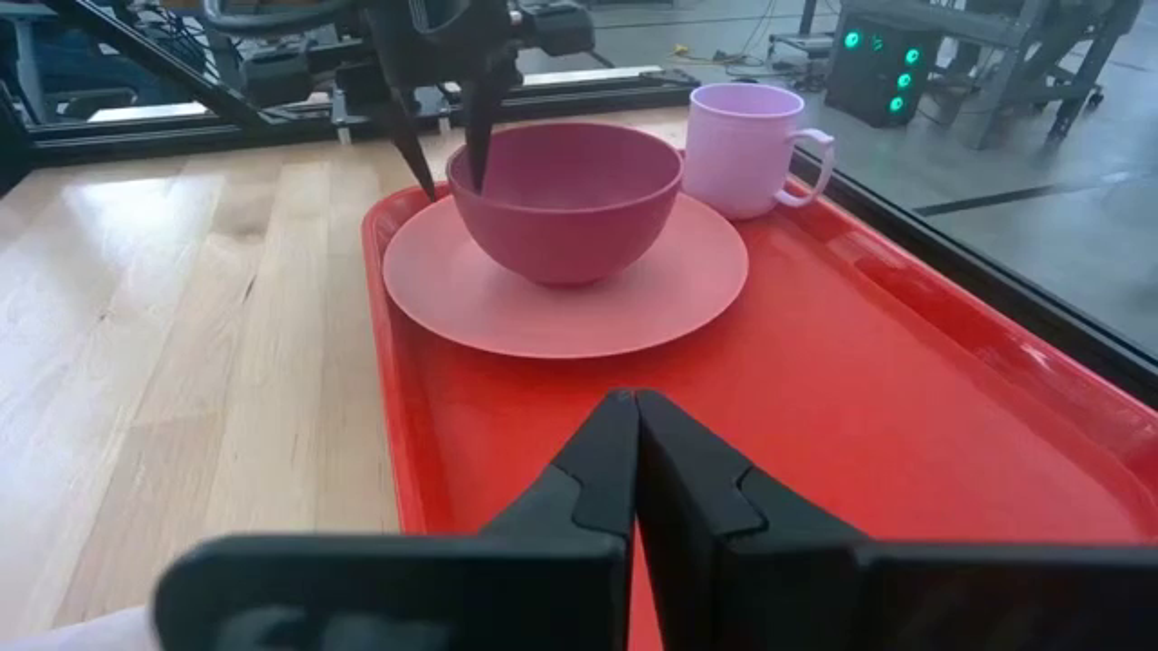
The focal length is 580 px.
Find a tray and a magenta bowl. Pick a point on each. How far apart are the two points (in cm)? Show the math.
Tray: at (894, 398), depth ≈ 32.4 cm
Magenta bowl: at (565, 217), depth ≈ 32.0 cm
Difference across the image ≈ 21.0 cm
Depth difference = 32.4 − 32.0 = 0.4 cm
Distance = √(difference across the image² + depth difference²) = √(21.0² + 0.4²) = 21.0 cm
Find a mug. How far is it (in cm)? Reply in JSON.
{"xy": [742, 120], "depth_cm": 43.3}
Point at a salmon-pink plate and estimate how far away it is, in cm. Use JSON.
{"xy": [473, 301], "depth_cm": 38.9}
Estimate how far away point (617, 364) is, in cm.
34.6
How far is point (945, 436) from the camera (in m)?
0.30
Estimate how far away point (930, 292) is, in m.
0.38
